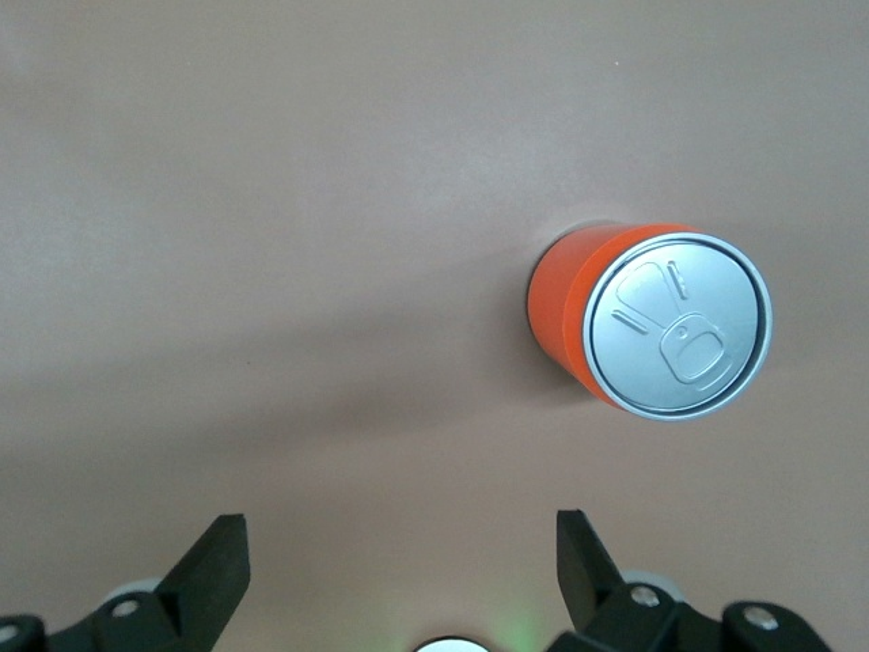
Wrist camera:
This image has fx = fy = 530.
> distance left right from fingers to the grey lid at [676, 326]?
Right: 220 mm
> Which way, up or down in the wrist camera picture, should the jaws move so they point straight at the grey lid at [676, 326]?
Up
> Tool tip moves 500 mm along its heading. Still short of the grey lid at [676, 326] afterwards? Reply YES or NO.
NO
